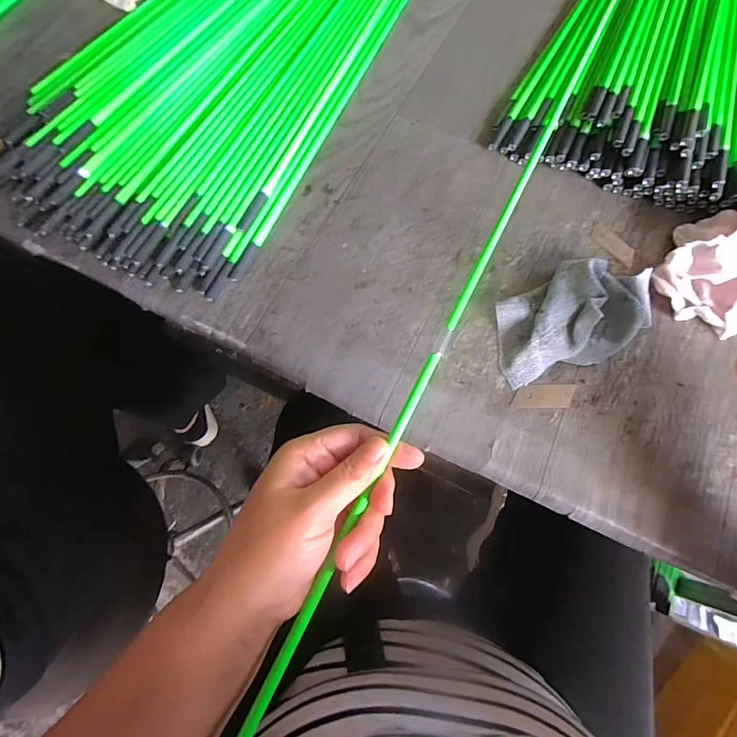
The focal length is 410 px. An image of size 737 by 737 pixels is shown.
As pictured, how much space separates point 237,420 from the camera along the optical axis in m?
1.194

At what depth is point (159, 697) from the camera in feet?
0.732

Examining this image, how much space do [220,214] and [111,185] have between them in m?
0.108

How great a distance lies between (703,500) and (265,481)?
29.4 cm

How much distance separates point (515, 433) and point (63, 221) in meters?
0.421

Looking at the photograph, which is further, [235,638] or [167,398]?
[167,398]

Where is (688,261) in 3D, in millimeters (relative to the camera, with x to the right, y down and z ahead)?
(258, -86, 299)

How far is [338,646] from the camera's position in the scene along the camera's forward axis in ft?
1.214

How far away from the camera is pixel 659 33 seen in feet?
1.157

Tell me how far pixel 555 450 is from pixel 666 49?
396 millimetres

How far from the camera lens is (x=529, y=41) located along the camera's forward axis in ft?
1.328

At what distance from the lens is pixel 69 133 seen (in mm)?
380

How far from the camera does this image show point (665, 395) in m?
0.293

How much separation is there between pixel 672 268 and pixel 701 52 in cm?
23.2

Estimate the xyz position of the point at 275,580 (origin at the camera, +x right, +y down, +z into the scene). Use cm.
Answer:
(-4.2, 9.8, 20.1)

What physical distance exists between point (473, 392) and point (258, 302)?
19.1 centimetres

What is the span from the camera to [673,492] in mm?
275

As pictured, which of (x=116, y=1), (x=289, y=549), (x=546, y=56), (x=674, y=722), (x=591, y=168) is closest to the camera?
(x=289, y=549)

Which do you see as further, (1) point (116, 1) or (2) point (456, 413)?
(1) point (116, 1)

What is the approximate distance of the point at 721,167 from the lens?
1.000 ft

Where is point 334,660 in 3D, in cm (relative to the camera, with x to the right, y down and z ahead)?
(-2.6, 24.2, 35.8)

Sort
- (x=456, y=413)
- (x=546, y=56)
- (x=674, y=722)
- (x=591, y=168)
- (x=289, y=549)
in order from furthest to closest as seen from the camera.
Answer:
(x=674, y=722) → (x=546, y=56) → (x=591, y=168) → (x=456, y=413) → (x=289, y=549)

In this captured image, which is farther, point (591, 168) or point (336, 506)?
point (591, 168)
